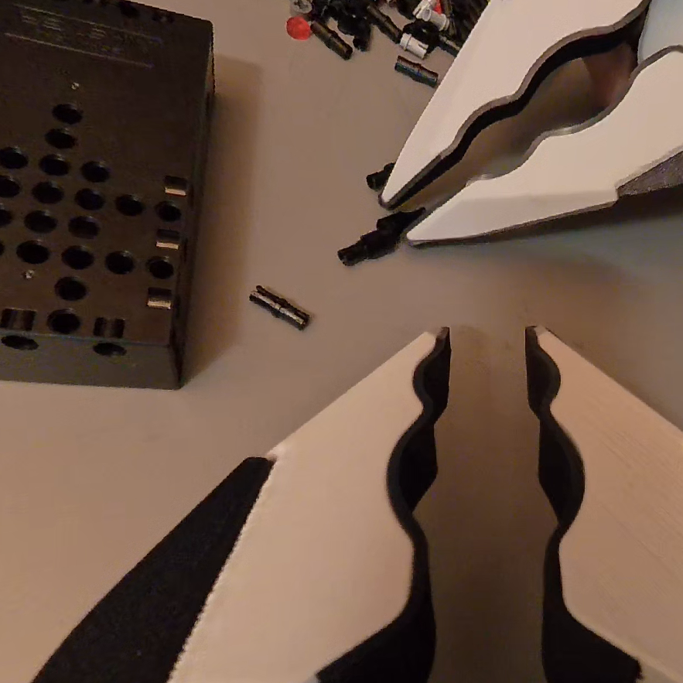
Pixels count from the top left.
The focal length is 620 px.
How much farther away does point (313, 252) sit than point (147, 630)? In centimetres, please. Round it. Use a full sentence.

The depth gap between point (147, 630) and the farther point (313, 252) is 12 cm.

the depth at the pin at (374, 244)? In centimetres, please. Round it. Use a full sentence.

The pin at (374, 244) appears at a camera distance of 20 cm.

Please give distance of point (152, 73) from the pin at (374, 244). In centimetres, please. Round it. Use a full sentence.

The straight-line distance between point (152, 73) and the pin at (374, 244) is 7 cm.

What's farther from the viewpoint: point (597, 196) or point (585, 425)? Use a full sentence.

From the camera's viewpoint, the farther of point (597, 196) and point (585, 425) is point (597, 196).

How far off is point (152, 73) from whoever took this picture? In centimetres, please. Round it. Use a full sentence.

The camera sees point (152, 73) at a depth of 19 cm.

